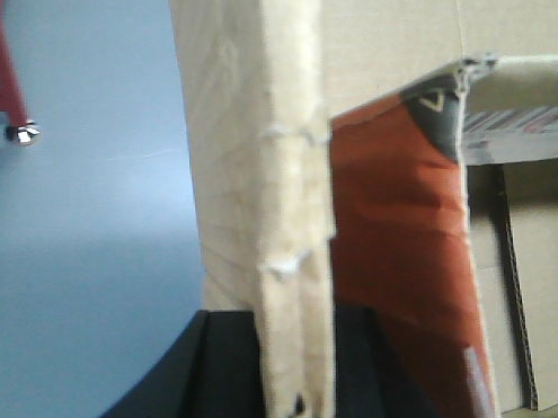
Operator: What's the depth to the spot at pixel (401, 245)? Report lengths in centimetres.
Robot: Approximately 16.0cm
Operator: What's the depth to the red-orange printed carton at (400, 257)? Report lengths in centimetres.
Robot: Approximately 16.1cm
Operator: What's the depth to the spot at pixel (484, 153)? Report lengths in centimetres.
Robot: Approximately 24.7cm
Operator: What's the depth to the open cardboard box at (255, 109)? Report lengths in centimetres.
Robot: Approximately 9.8cm
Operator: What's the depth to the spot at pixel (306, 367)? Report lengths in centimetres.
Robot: Approximately 8.7cm
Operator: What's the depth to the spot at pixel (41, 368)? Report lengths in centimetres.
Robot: Approximately 105.5cm
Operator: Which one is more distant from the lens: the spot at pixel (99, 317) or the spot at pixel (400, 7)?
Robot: The spot at pixel (99, 317)
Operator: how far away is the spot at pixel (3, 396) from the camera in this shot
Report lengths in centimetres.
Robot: Approximately 104.1cm
